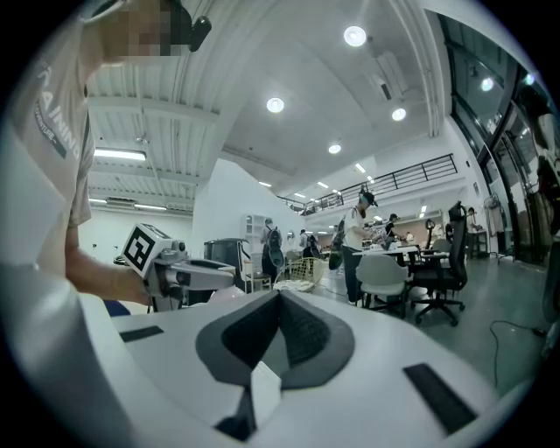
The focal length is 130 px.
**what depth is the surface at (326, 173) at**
694 cm

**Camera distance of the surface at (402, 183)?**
385 cm

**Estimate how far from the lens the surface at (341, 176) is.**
692 cm

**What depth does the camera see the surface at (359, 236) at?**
156 cm

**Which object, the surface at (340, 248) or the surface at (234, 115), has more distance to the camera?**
The surface at (340, 248)

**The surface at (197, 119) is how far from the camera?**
124 cm

